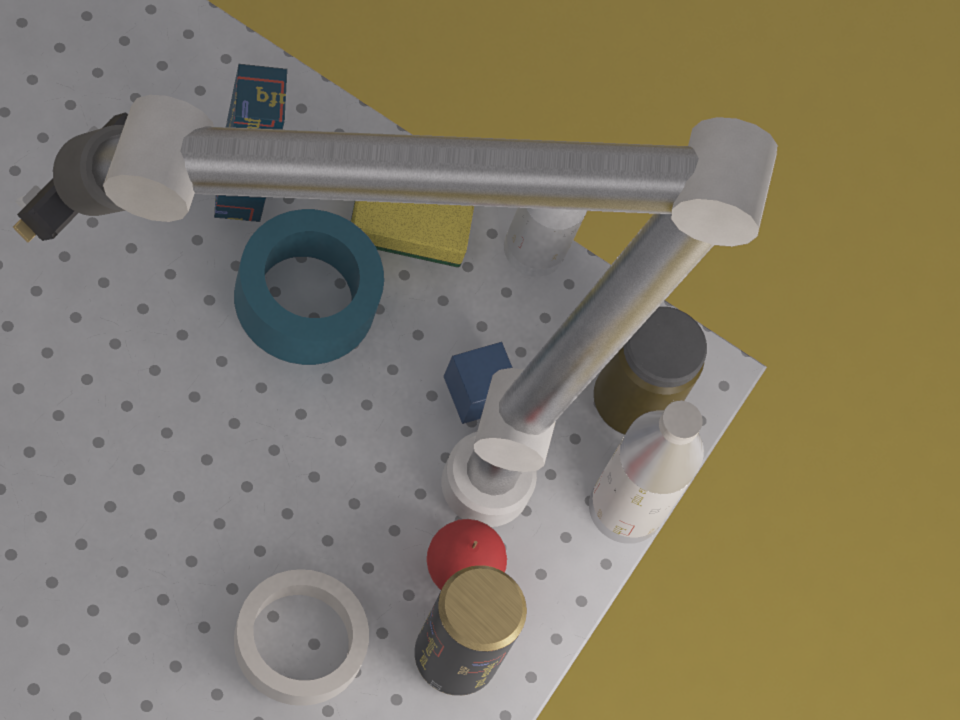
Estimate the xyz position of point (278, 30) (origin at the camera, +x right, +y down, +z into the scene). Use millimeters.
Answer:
(-223, -365, 3142)

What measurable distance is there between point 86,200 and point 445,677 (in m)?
0.511

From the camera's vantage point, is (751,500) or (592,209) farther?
(751,500)

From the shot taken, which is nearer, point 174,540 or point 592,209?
point 592,209

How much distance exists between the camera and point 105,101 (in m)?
2.325

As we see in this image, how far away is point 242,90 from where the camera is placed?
215.2 cm

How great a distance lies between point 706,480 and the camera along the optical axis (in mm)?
3017

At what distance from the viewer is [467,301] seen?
7.583 feet

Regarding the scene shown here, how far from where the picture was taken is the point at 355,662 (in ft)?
7.046

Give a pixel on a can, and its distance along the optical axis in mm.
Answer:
(470, 630), 2070 mm

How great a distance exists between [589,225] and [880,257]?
332 millimetres

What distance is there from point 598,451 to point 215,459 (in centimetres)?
30.8

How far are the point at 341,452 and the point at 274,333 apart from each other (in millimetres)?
108

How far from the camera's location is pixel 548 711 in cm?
288.4

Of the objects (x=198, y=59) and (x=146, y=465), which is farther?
(x=198, y=59)

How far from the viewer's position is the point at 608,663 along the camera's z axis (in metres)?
2.916

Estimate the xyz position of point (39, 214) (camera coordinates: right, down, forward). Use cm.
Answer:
(-29.0, -9.6, 187.0)

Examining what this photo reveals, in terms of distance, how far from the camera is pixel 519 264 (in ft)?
7.614
